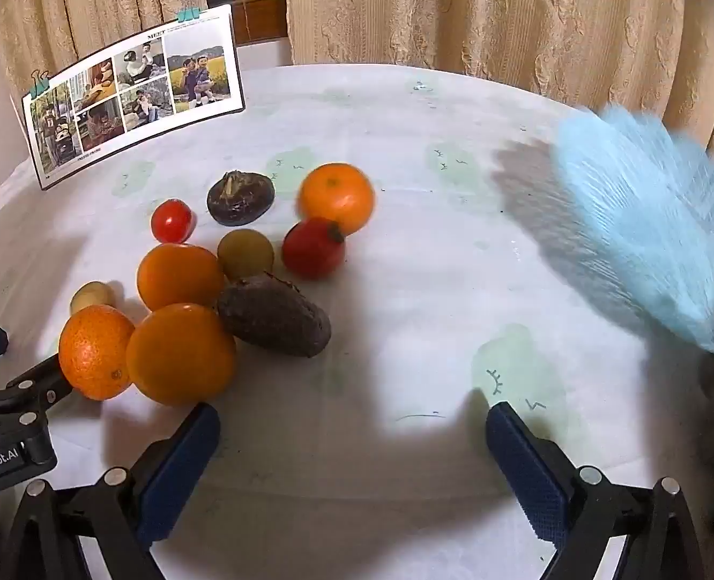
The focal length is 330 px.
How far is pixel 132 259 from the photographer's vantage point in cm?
16.7

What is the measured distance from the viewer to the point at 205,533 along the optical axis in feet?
0.267

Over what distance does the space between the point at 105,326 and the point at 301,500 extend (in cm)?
9.8

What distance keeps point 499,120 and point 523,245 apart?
0.227 meters

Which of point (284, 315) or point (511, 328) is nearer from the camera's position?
point (284, 315)

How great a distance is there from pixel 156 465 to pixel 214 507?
3.9 centimetres

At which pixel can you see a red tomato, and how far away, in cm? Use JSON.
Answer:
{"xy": [172, 221], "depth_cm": 15.7}

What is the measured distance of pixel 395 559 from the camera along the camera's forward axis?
0.079m

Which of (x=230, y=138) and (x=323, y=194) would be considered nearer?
(x=323, y=194)

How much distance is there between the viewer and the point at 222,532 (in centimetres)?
8.3

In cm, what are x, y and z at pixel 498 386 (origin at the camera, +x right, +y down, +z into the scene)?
(5.6, 3.7, 11.9)

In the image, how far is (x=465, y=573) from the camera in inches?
2.89

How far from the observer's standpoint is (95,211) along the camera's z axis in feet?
0.688

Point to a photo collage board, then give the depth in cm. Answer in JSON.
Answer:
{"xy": [133, 93], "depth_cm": 26.7}

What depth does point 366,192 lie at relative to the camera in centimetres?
16.6

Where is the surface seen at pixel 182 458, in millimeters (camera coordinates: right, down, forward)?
(-49, 46, 74)

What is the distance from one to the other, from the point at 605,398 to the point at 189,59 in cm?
46.6

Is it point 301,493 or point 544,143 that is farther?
point 544,143

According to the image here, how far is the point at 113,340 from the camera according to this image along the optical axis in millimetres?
101
